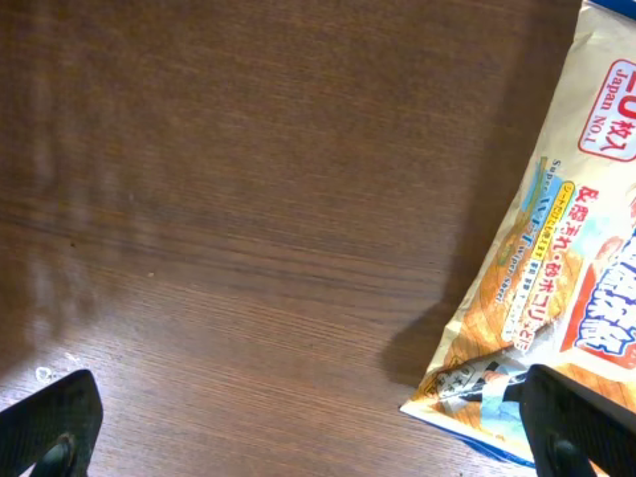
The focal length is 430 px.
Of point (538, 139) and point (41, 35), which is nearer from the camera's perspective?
point (538, 139)

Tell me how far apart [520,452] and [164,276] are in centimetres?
21.6

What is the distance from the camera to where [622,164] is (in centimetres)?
17.8

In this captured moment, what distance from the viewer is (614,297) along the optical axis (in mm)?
193

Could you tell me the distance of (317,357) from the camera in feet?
0.834

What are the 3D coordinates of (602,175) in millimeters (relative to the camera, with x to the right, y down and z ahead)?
(120, -27, 181)

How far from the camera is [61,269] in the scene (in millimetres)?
261

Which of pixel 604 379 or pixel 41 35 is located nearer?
pixel 604 379

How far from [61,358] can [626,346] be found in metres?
0.319

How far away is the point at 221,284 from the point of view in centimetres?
25.1

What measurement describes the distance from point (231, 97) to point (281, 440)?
8.17 inches

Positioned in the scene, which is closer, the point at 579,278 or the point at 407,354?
the point at 579,278

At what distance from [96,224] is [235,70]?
12.2cm

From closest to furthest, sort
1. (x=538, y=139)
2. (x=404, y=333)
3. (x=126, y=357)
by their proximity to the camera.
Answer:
(x=538, y=139)
(x=404, y=333)
(x=126, y=357)

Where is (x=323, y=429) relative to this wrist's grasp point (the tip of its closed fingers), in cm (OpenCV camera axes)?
(0.5, 8.4, 16.9)

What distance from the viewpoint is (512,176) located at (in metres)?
0.222

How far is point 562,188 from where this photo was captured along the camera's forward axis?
189mm

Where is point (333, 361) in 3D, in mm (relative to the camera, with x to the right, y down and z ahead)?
(9, 72, 254)

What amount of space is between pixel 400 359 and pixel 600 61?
0.175 metres

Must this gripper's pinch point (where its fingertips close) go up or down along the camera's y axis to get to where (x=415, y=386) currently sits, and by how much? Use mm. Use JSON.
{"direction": "down", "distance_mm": 52}

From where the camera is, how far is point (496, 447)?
22.5 cm

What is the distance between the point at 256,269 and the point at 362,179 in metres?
0.079

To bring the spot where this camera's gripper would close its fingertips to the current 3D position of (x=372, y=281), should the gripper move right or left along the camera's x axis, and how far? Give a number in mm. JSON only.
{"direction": "right", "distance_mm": 32}

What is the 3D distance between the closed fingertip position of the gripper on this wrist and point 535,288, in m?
0.145

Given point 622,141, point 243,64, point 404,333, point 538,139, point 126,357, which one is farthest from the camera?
point 126,357

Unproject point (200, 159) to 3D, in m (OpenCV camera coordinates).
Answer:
(-0.065, -0.044, 0.237)

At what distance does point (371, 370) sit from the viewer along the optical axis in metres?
0.252
